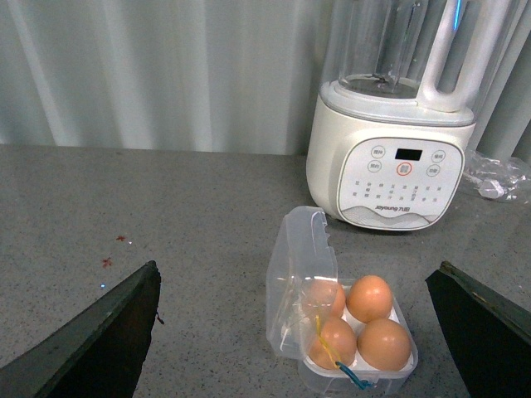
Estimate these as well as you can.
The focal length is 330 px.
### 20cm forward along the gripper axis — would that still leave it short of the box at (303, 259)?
No

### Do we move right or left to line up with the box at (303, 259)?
Right

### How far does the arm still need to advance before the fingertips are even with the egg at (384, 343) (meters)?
Around 0.103m

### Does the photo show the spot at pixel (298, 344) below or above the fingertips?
Below

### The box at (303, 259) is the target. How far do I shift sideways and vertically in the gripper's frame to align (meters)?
0.018m right; 0.079m down

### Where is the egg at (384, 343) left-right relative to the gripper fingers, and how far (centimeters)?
9.2cm right

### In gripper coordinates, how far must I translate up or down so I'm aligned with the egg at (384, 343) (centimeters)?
17.0cm down

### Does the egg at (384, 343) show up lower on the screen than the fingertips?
Yes

